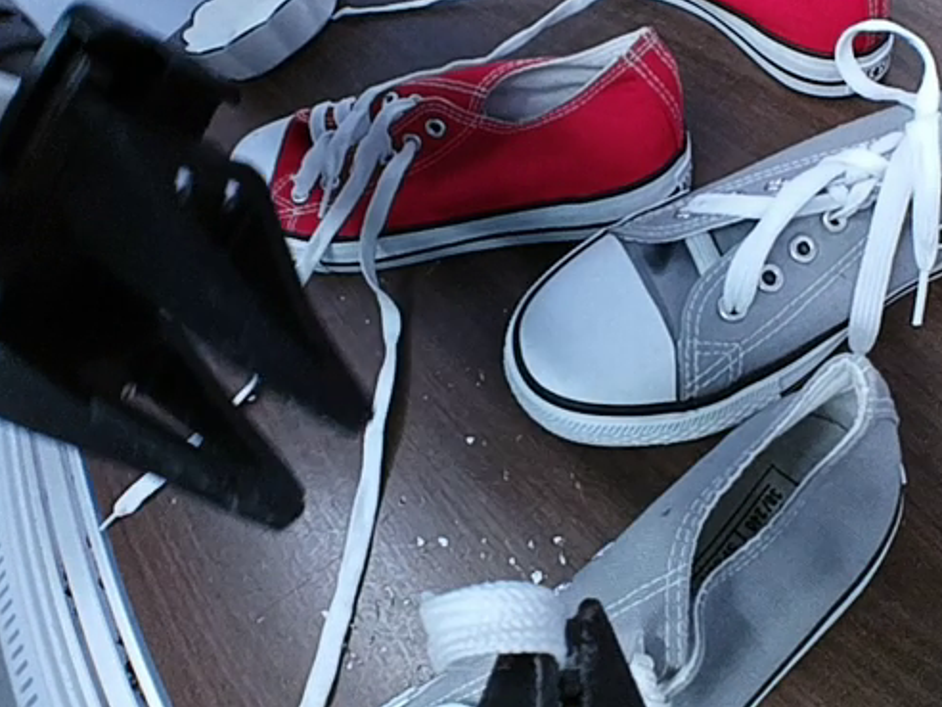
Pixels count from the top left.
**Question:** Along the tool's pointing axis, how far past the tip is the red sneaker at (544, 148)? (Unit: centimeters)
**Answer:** 19.5 centimeters ahead.

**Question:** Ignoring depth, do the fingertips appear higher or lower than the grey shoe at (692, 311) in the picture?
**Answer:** The fingertips are lower in the picture.

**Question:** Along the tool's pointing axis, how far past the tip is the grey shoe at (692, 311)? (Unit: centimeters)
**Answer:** 11.8 centimeters ahead.

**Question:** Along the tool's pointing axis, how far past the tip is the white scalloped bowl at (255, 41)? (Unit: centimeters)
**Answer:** 37.5 centimeters ahead.

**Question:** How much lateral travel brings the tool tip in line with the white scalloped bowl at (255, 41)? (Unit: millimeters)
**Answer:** Should be 212 millimeters left.

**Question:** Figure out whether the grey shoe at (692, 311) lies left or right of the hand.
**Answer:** My answer: right.

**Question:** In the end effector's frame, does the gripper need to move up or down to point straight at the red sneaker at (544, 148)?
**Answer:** It's up.

